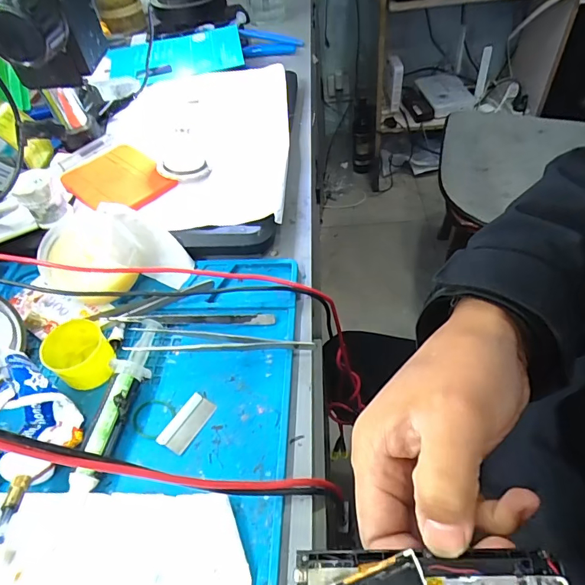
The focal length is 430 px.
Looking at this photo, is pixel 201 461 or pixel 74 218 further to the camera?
pixel 74 218

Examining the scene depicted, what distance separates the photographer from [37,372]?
27.4 cm

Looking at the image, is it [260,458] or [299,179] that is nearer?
[260,458]

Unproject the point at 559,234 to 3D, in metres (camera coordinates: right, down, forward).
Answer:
(0.160, -0.035, 0.255)

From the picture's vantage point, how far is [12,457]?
256 millimetres

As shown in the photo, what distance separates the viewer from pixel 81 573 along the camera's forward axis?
9.25 inches

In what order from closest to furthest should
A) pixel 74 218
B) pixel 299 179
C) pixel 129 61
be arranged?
pixel 74 218
pixel 299 179
pixel 129 61

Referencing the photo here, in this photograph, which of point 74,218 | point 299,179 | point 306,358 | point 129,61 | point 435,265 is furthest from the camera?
point 435,265

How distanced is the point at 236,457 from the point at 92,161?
0.328 m

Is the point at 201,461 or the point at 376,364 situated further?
the point at 376,364

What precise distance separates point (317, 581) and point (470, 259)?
182 millimetres

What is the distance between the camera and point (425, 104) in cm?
145.9

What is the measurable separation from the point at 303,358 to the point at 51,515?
183 millimetres

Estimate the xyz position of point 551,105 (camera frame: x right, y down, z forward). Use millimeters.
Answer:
(834, -602, 1372)

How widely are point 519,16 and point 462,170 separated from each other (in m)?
1.018

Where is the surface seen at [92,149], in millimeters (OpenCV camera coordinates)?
(-207, -149, 442)

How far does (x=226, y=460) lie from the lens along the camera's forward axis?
0.882 feet

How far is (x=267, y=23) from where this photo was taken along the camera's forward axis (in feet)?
2.253

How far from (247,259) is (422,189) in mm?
1435

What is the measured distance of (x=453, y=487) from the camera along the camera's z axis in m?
0.155

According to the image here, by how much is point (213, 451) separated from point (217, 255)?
0.165 meters

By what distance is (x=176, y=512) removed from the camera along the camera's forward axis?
24.7cm

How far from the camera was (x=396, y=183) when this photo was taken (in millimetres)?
1600
